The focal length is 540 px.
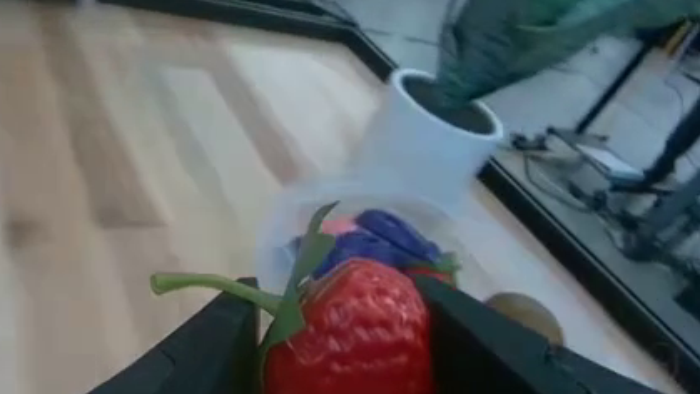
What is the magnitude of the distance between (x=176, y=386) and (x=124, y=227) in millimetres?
237

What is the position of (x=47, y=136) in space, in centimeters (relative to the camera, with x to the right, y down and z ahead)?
(-17.9, -3.6, 30.2)

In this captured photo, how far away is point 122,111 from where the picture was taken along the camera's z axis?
0.354m

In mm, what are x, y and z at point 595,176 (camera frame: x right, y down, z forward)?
(1415, -120, 3346)

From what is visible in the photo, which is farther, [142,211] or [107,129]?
[107,129]

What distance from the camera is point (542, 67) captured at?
0.383 meters

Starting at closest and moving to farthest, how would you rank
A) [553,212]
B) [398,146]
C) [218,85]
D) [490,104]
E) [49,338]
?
1. [49,338]
2. [398,146]
3. [218,85]
4. [553,212]
5. [490,104]

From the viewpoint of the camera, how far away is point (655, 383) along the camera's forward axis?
391mm

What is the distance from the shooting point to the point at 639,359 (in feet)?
1.330

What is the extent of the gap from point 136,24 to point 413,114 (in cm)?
25.9

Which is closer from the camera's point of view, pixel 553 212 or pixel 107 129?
pixel 107 129

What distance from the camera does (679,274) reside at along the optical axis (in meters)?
2.821

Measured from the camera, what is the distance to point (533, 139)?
341.2 cm

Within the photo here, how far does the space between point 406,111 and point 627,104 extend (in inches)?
155.83

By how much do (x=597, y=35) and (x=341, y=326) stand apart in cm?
31.6

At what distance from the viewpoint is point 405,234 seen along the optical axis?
32.2cm

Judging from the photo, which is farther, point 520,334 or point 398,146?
point 398,146

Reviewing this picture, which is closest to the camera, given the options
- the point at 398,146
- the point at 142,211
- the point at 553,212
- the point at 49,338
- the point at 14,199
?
the point at 49,338

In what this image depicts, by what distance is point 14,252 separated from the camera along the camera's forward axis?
0.761 ft

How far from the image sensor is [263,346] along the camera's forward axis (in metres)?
0.092

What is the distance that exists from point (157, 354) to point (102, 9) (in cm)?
46.6

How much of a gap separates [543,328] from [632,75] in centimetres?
409.6

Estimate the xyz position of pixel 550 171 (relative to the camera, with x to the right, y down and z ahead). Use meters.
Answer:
(1.087, -0.141, 3.129)
